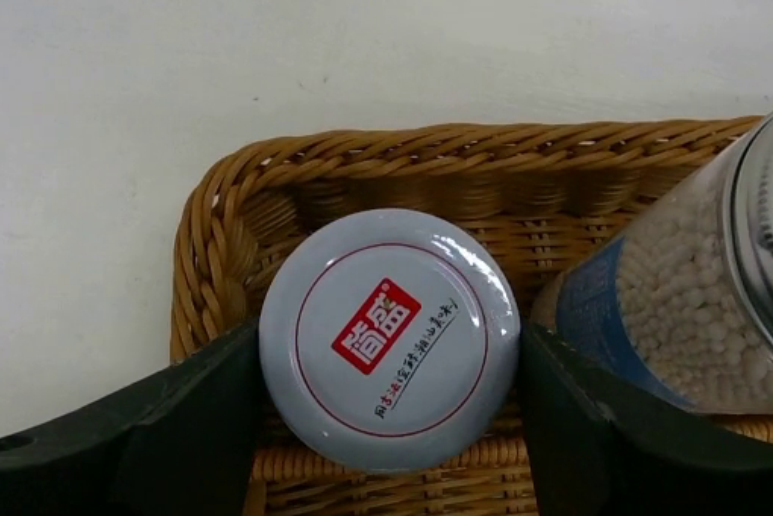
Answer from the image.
Any idea how wide the jar at <388, 317> is? I need it in inches. Roughly is fine. Just the number.
Answer:
2
How much distance separates the camera from the jar at <388, 317>? I need it in inches. Roughly is fine. Just the number.
Answer:
5
